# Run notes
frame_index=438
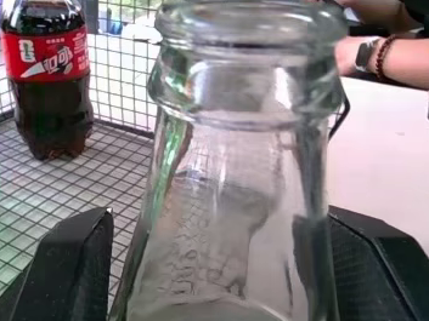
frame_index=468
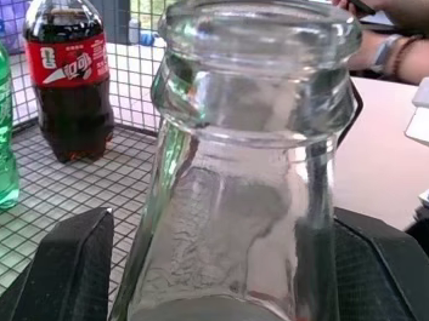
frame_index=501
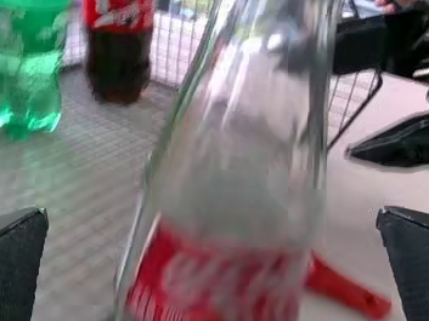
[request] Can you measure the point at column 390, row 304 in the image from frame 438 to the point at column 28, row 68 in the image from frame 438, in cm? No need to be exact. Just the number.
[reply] 31
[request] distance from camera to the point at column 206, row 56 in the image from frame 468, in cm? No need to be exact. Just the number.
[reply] 8
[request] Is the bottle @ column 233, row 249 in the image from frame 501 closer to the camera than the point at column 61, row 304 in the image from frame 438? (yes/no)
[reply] no
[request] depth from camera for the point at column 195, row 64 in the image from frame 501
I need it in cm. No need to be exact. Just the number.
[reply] 11
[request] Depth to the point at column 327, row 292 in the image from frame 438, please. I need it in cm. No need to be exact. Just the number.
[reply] 8
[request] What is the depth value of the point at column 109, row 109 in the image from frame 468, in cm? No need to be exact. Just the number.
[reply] 38
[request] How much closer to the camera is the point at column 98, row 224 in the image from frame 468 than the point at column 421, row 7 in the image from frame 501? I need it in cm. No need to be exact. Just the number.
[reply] 15
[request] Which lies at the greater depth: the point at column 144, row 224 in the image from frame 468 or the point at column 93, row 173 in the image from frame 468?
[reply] point at column 93, row 173 in the image from frame 468
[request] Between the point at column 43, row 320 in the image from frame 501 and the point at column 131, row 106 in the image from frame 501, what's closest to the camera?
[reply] point at column 43, row 320 in the image from frame 501
